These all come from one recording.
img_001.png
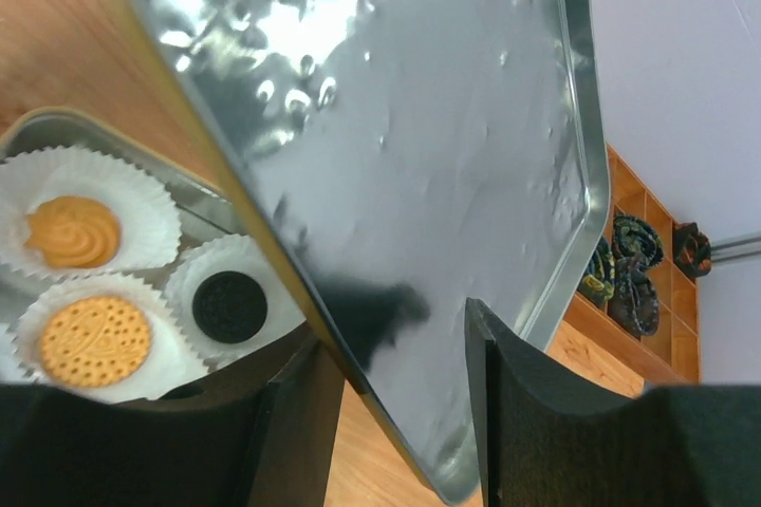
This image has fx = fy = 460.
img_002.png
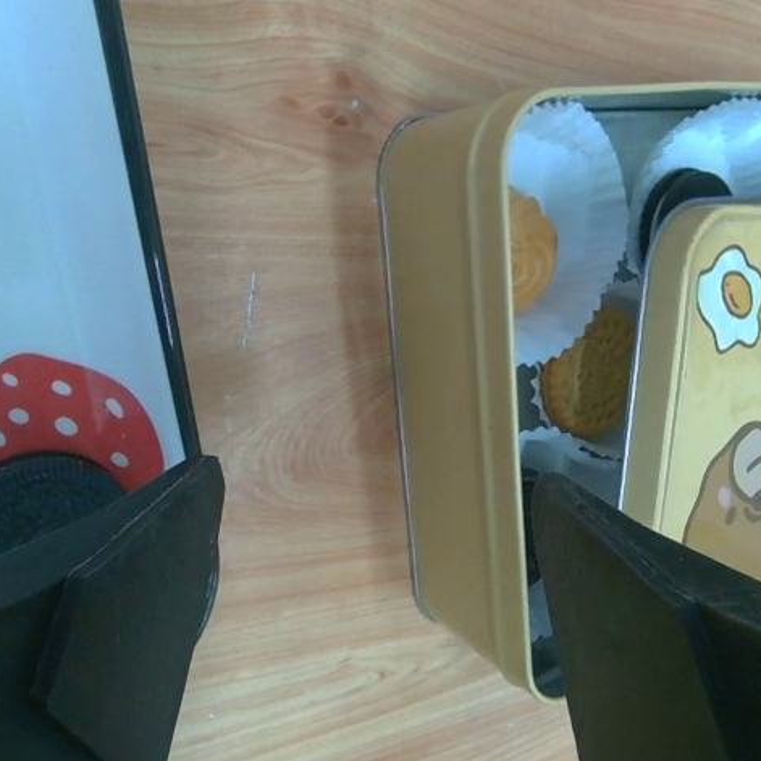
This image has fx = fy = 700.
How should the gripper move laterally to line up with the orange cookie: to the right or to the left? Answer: right
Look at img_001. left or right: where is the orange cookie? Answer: left
